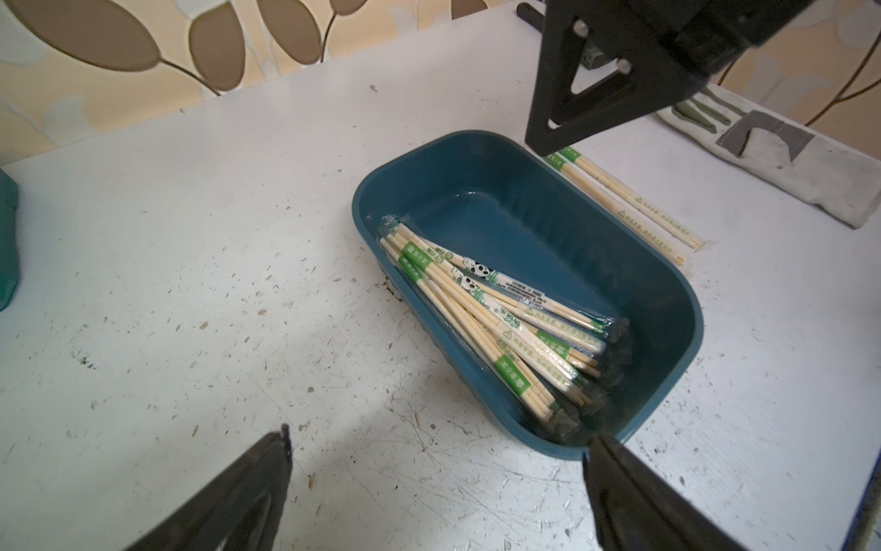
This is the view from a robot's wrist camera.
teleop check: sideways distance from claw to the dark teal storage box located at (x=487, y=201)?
Right by 5.3 cm.

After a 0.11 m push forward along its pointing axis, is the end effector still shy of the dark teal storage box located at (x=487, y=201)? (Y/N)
Y.

